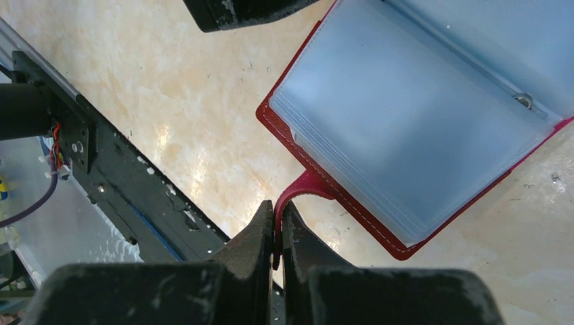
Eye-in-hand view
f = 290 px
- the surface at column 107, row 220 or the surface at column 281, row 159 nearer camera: surface at column 281, row 159
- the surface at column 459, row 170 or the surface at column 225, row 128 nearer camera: surface at column 459, row 170
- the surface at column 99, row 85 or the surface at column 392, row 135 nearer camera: surface at column 392, row 135
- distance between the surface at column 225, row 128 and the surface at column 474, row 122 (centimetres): 15
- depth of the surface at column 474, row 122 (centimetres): 11
